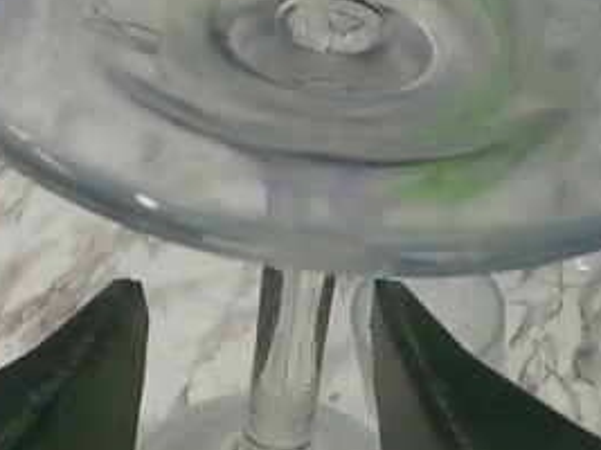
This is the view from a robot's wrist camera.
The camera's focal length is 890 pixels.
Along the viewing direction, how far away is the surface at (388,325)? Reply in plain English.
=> The surface at (388,325) is at a depth of 12.5 cm.
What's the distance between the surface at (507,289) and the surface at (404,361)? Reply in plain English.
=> The estimated distance from the surface at (404,361) to the surface at (507,289) is 43.8 cm.
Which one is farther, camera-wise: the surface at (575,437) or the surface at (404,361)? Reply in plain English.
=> Comparing how far the surface at (575,437) and the surface at (404,361) are from the camera, the farther is the surface at (404,361).
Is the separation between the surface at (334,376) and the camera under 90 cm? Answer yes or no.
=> yes
